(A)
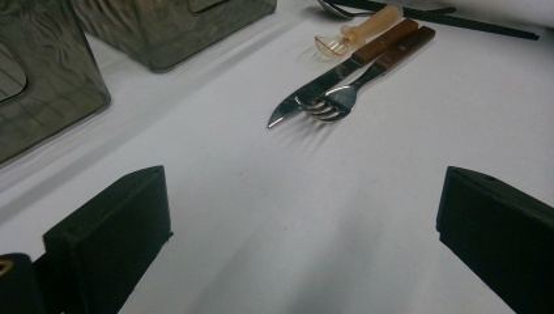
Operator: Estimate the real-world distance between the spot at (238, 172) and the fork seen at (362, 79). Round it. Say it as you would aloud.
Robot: thirteen centimetres
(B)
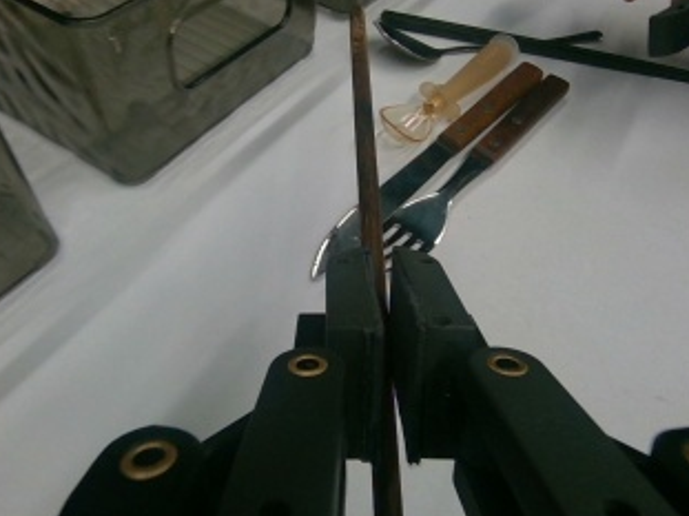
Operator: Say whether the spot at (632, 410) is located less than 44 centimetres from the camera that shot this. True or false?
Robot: true
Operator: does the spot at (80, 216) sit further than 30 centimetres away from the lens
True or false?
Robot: false
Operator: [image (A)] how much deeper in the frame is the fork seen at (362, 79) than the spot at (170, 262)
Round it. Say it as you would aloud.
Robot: nine centimetres
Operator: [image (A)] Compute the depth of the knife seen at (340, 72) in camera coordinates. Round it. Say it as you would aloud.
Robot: twenty-two centimetres
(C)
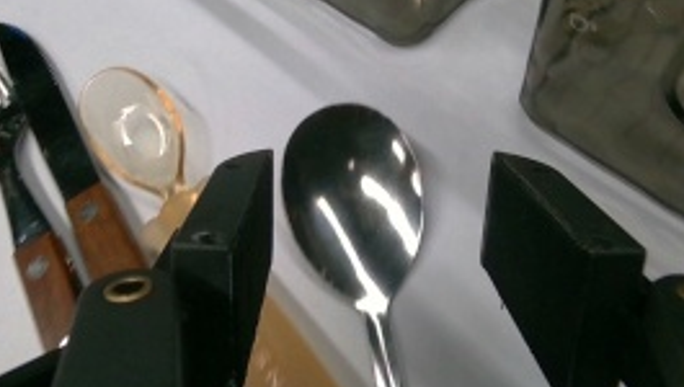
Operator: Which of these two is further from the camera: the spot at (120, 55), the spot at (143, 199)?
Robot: the spot at (120, 55)
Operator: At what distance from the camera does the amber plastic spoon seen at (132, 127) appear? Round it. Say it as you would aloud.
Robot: eighteen centimetres
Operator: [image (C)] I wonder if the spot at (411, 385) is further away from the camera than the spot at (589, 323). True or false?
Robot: true
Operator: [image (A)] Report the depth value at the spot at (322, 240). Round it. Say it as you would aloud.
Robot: fourteen centimetres
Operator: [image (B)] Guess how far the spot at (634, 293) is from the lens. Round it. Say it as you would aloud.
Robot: twenty-two centimetres
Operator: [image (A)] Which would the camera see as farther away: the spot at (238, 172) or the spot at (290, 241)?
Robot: the spot at (238, 172)
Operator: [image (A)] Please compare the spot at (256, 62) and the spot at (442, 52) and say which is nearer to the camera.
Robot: the spot at (256, 62)
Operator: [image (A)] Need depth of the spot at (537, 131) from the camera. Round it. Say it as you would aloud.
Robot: twenty-one centimetres
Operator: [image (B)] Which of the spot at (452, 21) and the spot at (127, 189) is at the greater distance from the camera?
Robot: the spot at (452, 21)
